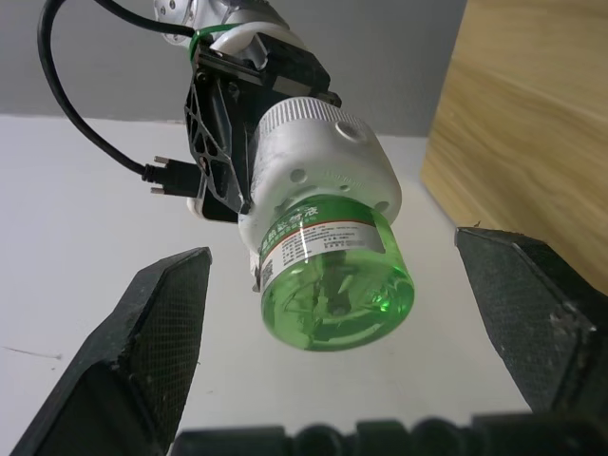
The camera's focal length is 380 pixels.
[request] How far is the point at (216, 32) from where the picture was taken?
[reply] approx. 193 mm
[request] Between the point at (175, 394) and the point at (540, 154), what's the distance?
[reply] approx. 392 mm
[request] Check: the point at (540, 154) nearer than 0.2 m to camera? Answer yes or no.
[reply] no
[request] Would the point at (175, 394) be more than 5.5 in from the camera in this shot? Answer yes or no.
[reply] no
